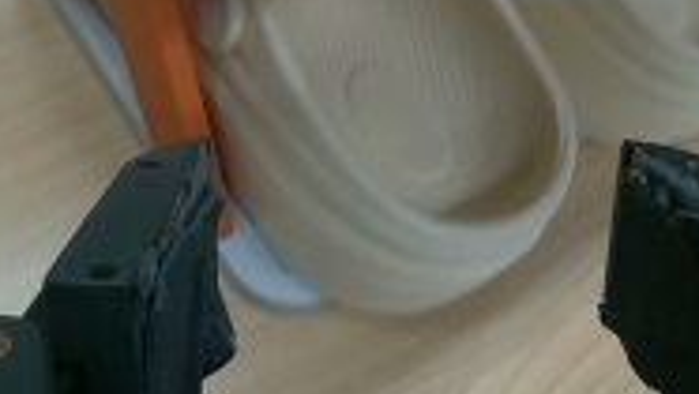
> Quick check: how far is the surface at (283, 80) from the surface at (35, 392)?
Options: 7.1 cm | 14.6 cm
14.6 cm
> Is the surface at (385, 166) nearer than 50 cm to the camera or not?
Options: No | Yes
Yes
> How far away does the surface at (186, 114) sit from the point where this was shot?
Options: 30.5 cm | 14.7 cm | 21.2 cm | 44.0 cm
21.2 cm
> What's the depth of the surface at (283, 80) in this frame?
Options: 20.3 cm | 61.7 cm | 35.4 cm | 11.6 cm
20.3 cm
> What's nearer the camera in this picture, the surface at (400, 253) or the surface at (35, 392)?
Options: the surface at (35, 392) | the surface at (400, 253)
the surface at (35, 392)
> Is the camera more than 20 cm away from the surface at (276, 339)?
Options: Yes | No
Yes
